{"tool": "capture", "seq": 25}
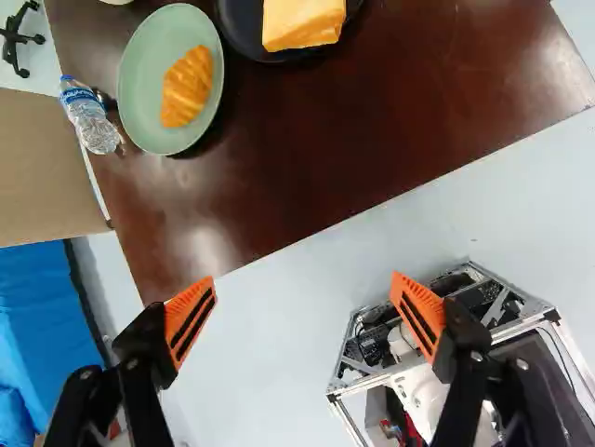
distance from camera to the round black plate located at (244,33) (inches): 13
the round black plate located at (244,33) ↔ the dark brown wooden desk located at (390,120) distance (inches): 10
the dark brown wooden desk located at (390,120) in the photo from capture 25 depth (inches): 12
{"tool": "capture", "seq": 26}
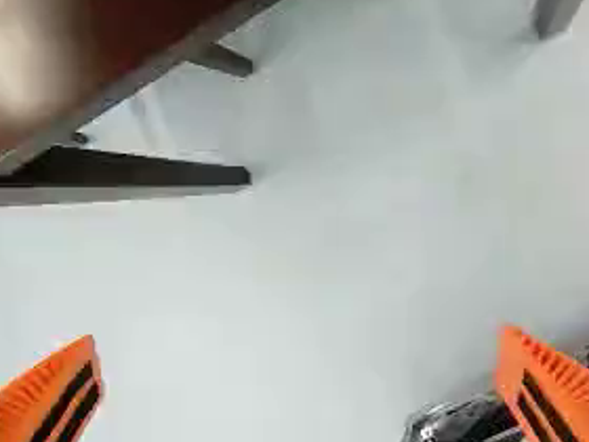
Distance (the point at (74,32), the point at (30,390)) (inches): 13
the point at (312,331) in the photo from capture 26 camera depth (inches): 44
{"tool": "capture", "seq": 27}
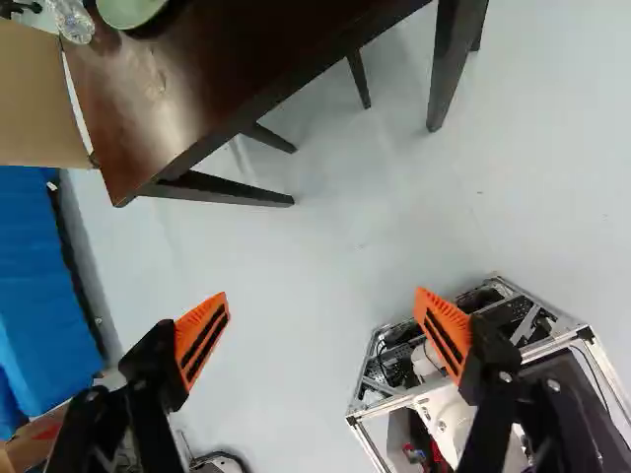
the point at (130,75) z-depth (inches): 17
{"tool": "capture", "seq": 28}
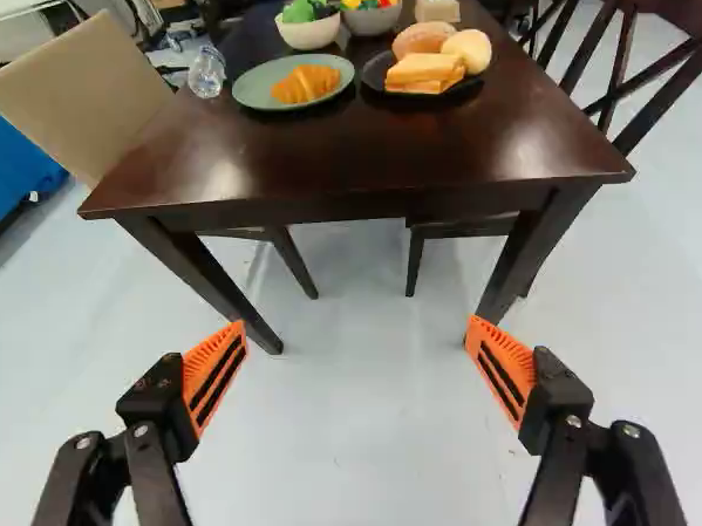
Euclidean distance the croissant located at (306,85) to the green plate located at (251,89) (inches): 6
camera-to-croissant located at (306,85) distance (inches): 21
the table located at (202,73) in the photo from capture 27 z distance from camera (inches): 15
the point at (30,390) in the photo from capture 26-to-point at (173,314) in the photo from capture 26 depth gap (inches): 43
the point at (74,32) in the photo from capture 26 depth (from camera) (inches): 16
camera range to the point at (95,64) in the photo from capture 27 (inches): 18
